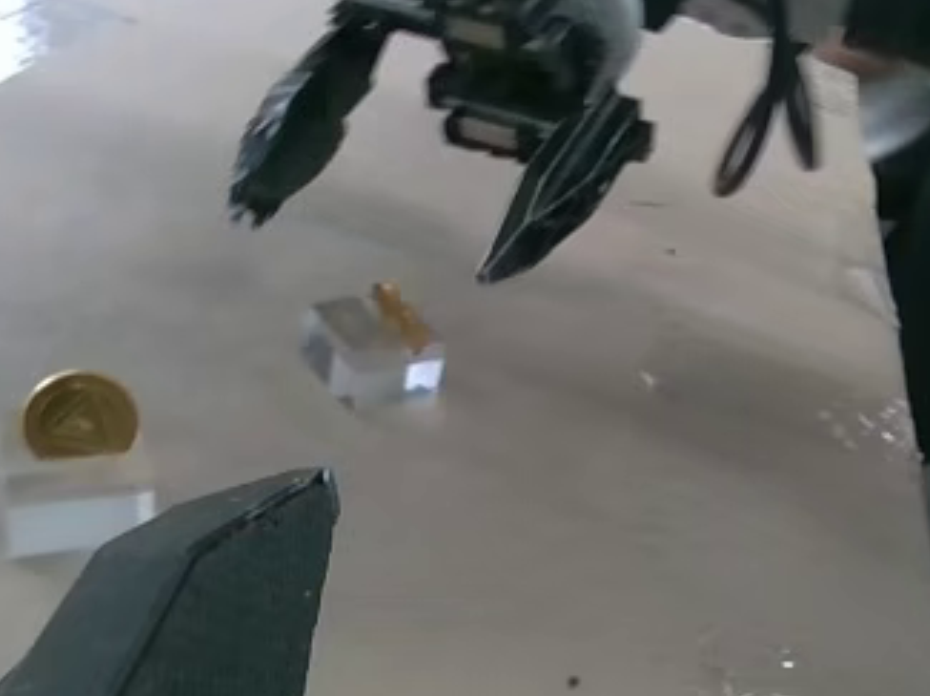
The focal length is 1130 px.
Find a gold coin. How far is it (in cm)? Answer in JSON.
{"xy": [78, 411], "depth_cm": 24.4}
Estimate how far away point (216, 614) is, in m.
0.074
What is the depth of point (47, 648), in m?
0.066
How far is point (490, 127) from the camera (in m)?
0.350
